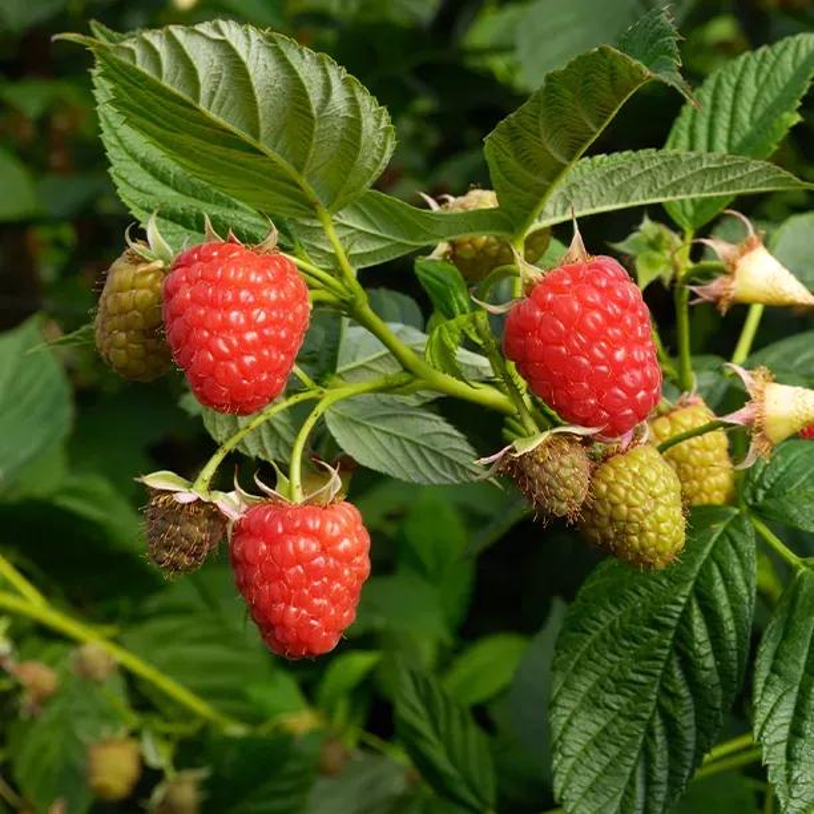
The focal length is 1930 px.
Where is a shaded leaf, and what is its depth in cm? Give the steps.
Position in the image: (563, 125)
Endpoints: (499, 200), (672, 32)
Size in the image = √((672 - 499)² + (200 - 32)²) = 241 px
Real size ≈ 3.1 cm
Distance = focal length · real size / size in the image = 1930 · 3.1 / 241 = 24.8 cm
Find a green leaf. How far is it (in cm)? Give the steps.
Position in the image: (249, 113)
Endpoints: (76, 39), (382, 166)
Size in the image = √((382 - 76)² + (166 - 39)²) = 331 px
Real size ≈ 4.2 cm
Distance = focal length · real size / size in the image = 1930 · 4.2 / 331 = 24.5 cm
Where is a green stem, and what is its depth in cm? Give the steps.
Position in the image: (397, 343)
Endpoints: (317, 210), (506, 412)
Size in the image = √((506 - 317)² + (412 - 210)²) = 277 px
Real size ≈ 3.9 cm
Distance = focal length · real size / size in the image = 1930 · 3.9 / 277 = 27.2 cm
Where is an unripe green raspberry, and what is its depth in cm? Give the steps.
Position in the image: (133, 318)
Endpoints: (129, 249), (136, 381)
Size in the image = √((136 - 129)² + (381 - 249)²) = 132 px
Real size ≈ 1.8 cm
Distance = focal length · real size / size in the image = 1930 · 1.8 / 132 = 26.3 cm
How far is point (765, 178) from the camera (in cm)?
25.4
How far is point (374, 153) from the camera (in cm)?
25.4
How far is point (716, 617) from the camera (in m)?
0.280
